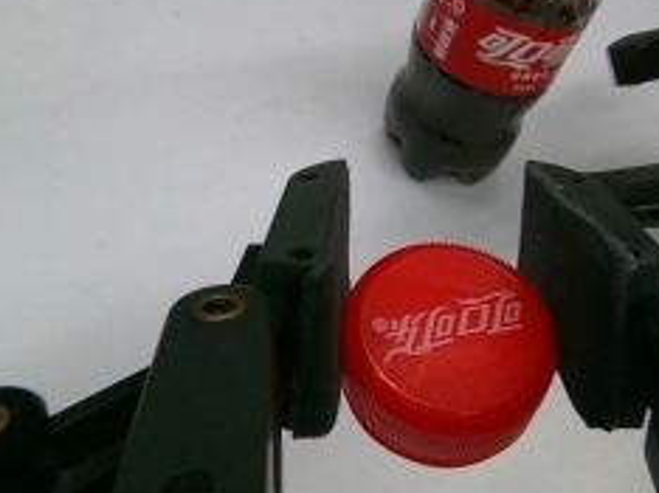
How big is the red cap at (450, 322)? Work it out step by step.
True span ≈ 3.2 cm
Opposite edges: (450, 243), (450, 466)
Apparent span = 466 − 243 = 223 px
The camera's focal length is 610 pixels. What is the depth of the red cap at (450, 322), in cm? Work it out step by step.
Depth = focal length × true span / apparent span = 610 × 3.2 / 223 = 8.8 cm
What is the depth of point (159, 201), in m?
0.239
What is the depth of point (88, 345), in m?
0.201
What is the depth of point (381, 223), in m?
0.263
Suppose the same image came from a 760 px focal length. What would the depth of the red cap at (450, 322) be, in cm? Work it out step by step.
Depth = focal length × true span / apparent span = 760 × 3.2 / 223 = 10.9 cm
